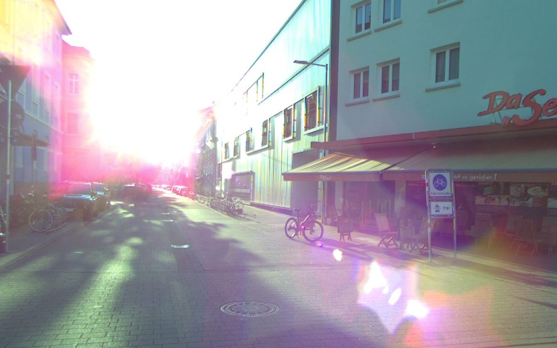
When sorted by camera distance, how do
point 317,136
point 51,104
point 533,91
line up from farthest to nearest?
point 51,104 > point 317,136 > point 533,91

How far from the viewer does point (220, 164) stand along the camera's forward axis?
170 ft

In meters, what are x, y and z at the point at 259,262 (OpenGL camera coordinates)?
(-0.42, -1.86, -9.11)

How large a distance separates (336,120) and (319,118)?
167 centimetres

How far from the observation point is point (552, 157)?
414 inches

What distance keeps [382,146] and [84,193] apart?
1287cm

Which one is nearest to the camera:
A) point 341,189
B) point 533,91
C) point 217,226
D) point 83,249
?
point 83,249

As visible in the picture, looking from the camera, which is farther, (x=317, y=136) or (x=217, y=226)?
(x=317, y=136)

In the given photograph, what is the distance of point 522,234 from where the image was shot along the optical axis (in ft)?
37.3

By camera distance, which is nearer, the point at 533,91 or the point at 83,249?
the point at 83,249

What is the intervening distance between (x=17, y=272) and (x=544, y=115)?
13.4m

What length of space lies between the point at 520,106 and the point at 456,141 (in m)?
2.41

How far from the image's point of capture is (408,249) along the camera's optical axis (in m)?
11.7

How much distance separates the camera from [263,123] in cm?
3256

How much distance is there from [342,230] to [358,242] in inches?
30.5

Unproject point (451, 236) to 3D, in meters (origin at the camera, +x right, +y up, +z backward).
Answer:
(5.87, -2.05, -14.56)

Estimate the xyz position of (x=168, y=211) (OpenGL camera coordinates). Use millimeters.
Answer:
(-7145, -2354, -27069)

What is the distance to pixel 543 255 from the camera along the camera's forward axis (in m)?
11.0

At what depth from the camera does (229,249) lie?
1115 centimetres

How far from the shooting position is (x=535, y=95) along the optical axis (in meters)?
11.9

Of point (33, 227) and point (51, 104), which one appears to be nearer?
point (33, 227)

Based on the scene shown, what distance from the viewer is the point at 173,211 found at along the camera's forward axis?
88.8 ft

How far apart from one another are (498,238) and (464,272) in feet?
20.0
